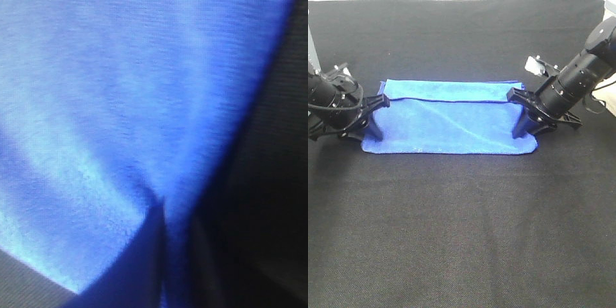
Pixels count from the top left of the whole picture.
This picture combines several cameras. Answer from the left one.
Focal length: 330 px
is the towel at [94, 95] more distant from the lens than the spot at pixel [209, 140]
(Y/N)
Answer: Y
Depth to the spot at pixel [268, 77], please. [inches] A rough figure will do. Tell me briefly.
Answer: Looking through the camera, the spot at pixel [268, 77] is about 4in away.
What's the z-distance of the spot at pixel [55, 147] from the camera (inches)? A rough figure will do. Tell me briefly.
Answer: From where the picture was taken, the spot at pixel [55, 147] is about 6in away.
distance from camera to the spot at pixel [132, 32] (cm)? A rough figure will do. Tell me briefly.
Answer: The spot at pixel [132, 32] lies at roughly 13cm from the camera.
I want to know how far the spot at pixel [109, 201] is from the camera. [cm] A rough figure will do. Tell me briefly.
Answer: Relative to the camera, the spot at pixel [109, 201] sits at a depth of 15cm.
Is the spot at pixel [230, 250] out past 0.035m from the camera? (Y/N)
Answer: Y
